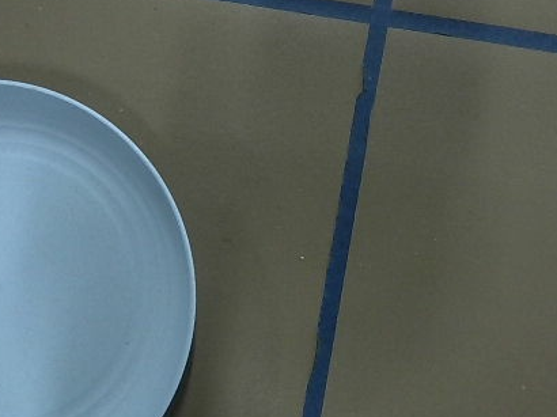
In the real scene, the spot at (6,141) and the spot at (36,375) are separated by 131 millimeters, point to point.
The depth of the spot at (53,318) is 350 millimeters.
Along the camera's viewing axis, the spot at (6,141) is 342 millimeters out.
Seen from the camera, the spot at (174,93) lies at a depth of 351 millimeters.
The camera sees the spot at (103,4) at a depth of 349 millimeters.
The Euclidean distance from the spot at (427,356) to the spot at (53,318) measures 207 millimeters.
